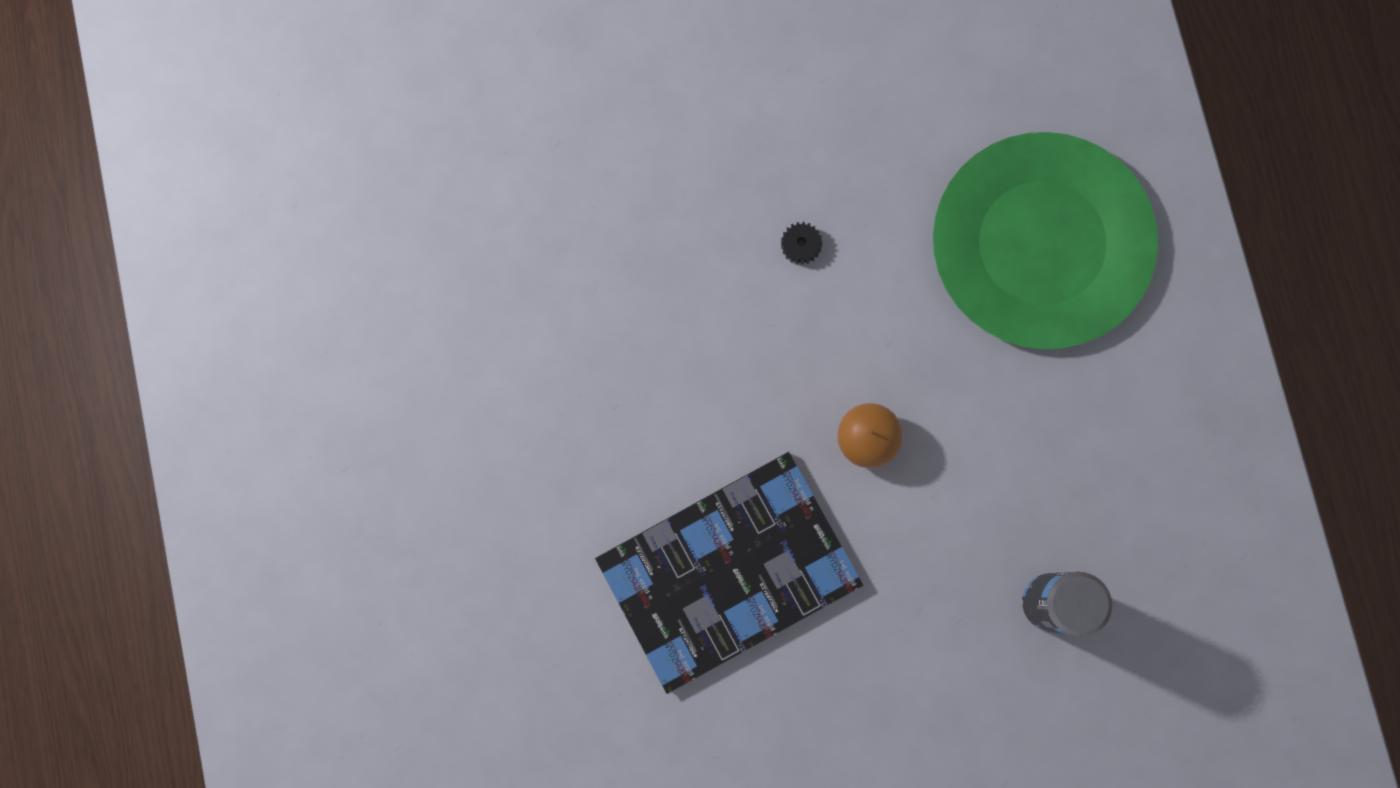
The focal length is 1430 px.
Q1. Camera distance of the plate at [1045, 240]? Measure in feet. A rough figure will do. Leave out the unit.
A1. 4

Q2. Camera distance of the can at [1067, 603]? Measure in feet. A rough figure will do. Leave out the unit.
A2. 4

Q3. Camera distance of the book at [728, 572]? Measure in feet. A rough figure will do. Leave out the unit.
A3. 4

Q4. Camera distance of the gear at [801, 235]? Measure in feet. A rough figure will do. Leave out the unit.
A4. 4

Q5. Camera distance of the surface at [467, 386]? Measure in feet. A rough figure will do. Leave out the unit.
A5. 4

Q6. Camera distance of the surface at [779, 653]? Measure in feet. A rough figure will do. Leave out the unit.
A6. 4

